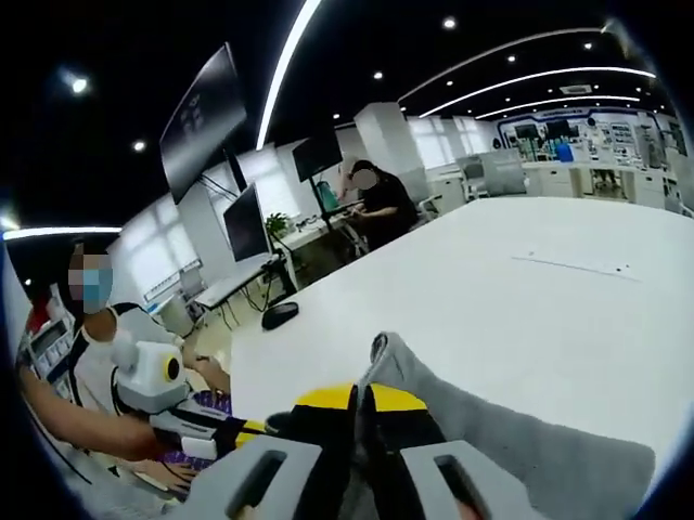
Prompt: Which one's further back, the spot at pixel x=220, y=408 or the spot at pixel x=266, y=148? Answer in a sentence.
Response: Between the spot at pixel x=220, y=408 and the spot at pixel x=266, y=148, the more distant from the lens is the spot at pixel x=266, y=148.

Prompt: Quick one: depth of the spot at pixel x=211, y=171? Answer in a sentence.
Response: Along the camera's viewing axis, the spot at pixel x=211, y=171 is 3.24 metres out.

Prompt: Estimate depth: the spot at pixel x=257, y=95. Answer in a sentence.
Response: From the lens, the spot at pixel x=257, y=95 is about 1.93 metres away.

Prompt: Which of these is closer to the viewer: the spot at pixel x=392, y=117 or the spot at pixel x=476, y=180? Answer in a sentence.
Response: In the comparison between the spot at pixel x=392, y=117 and the spot at pixel x=476, y=180, the closer to the camera is the spot at pixel x=476, y=180.

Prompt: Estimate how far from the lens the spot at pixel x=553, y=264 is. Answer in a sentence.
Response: The photo places the spot at pixel x=553, y=264 at a depth of 0.31 metres.

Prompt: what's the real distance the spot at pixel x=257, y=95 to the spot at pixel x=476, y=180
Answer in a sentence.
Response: Going straight from the spot at pixel x=257, y=95 to the spot at pixel x=476, y=180 covers 2.77 metres.

